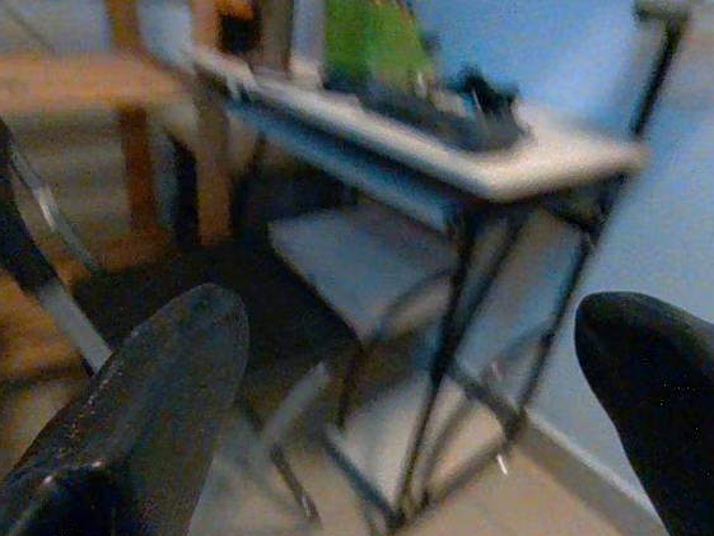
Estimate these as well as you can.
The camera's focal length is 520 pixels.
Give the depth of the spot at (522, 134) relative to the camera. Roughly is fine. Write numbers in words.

fifty centimetres

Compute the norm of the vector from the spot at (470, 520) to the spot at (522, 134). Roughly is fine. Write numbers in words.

seventy-two centimetres

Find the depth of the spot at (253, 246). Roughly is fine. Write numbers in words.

eighty-seven centimetres

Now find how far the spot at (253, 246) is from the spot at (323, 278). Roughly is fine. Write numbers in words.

fourteen centimetres

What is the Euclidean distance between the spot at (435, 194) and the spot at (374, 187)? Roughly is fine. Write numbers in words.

nine centimetres

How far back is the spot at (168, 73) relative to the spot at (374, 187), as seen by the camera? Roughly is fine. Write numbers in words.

thirty-eight centimetres

